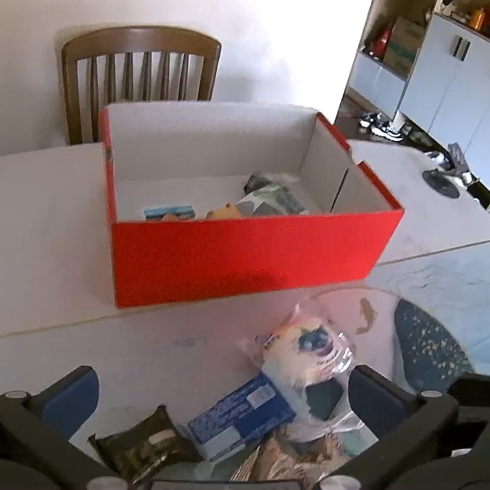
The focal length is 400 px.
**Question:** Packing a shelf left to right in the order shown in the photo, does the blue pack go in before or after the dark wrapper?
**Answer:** After.

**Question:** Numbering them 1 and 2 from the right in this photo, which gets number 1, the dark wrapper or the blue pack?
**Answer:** The blue pack.

